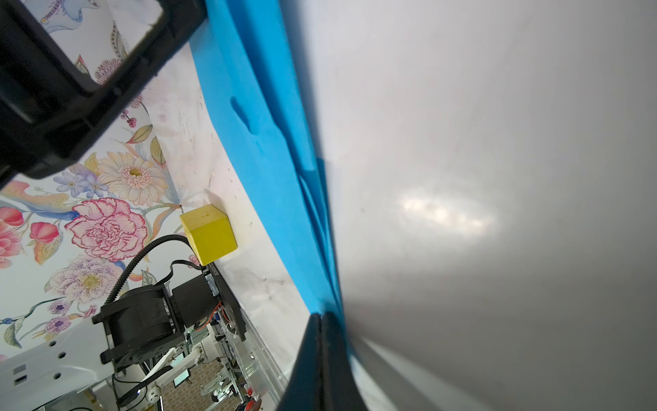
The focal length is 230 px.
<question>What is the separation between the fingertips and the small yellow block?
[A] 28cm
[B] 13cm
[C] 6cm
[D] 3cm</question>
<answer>B</answer>
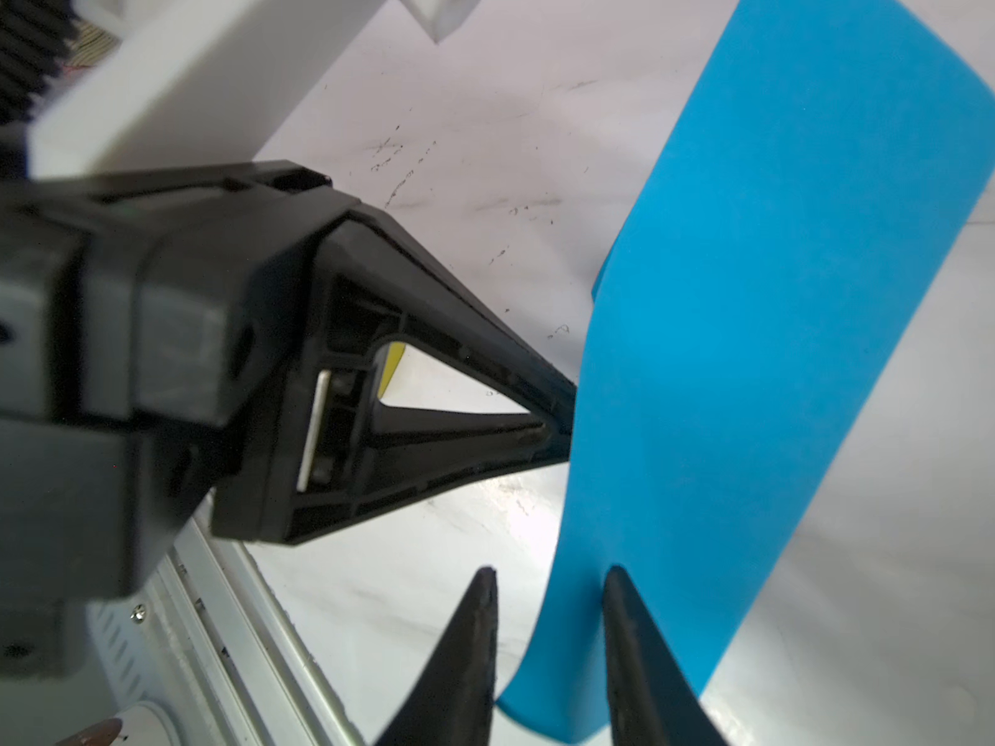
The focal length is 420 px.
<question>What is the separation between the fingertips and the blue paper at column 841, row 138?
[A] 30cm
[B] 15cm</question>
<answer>B</answer>
